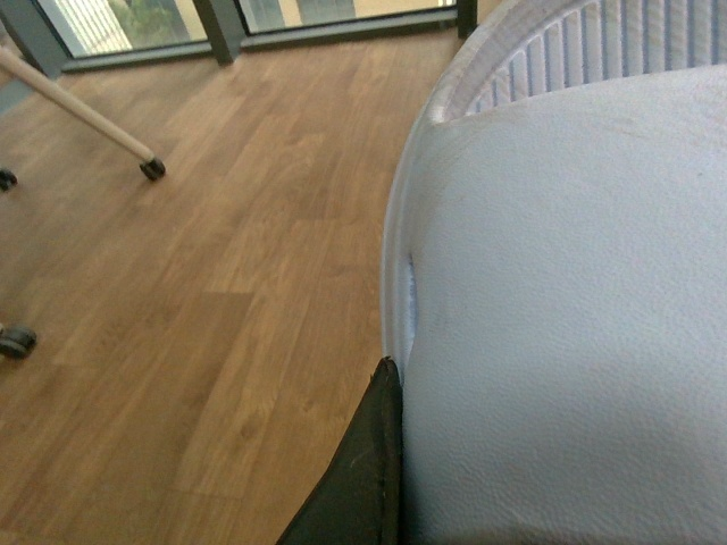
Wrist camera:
Range to the floor at <206, 319>?
about 29.5 inches
How far does the camera sit from point <459, 315>?
about 3.0 inches
I need to know: is point <316, 156> over 70 inches from the camera? Write 1 for yes and 0 for no.
0
Please tell me the depth of point <308, 458> as seen from the camera.
about 21.6 inches
Which of point <144, 248> and point <409, 375> is the camera farther from?
point <144, 248>
How far away does point <533, 170> sit from the point where this was shot?
about 3.2 inches
